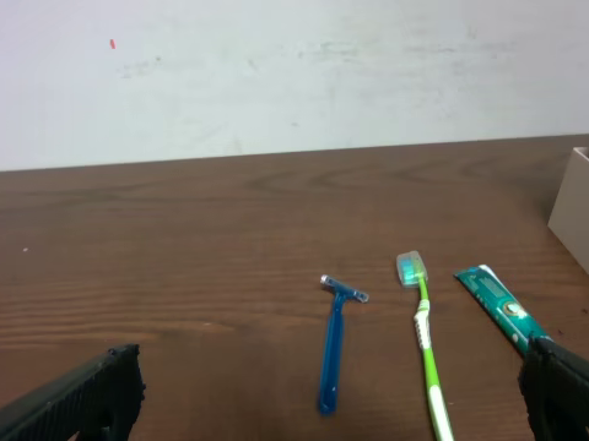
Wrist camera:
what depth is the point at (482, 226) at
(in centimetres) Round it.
Approx. 42 centimeters
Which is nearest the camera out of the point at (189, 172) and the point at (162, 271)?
The point at (162, 271)
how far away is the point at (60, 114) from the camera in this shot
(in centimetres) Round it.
Approx. 58 centimeters
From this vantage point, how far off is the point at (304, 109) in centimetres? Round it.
Approx. 58 centimeters
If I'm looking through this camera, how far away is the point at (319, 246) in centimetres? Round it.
Approx. 41 centimeters
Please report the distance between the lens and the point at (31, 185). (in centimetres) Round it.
Approx. 57 centimeters
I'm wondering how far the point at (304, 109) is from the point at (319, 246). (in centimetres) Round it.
Approx. 25 centimeters
